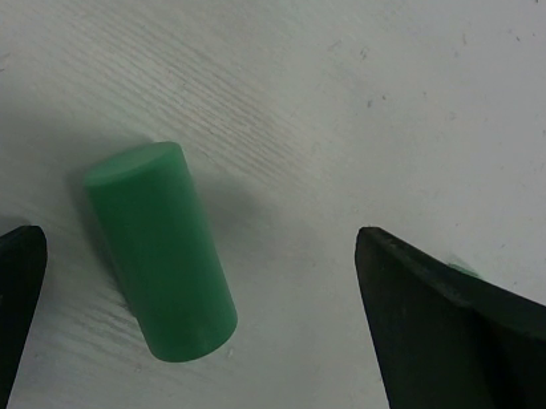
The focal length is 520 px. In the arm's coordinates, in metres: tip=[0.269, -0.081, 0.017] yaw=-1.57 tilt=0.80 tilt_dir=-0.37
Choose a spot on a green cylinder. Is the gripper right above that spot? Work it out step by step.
Green cylinder: at (149, 210)
Where the gripper would land: (195, 263)
Error right in the image ≈ -0.015 m
Error up in the image ≈ 0.017 m
Image right, in the arm's axes = (cos(yaw), sin(yaw)) = (cos(-1.57), sin(-1.57)) = (0.001, -1.000)
Image up, in the arm's axes = (-sin(yaw), cos(yaw)) = (1.000, 0.001)
Move = error right * image right + error up * image up = -0.015 * (0.001, -1.000) + 0.017 * (1.000, 0.001) = (0.017, 0.015) m
New position = tip + move = (0.269, -0.081) + (0.017, 0.015) = (0.286, -0.066) m
Distance to move = sqrt(0.017^2 + 0.015^2) = 0.023 m
Lined up (within 0.02 m)? 0.023 >= 0.02, so no
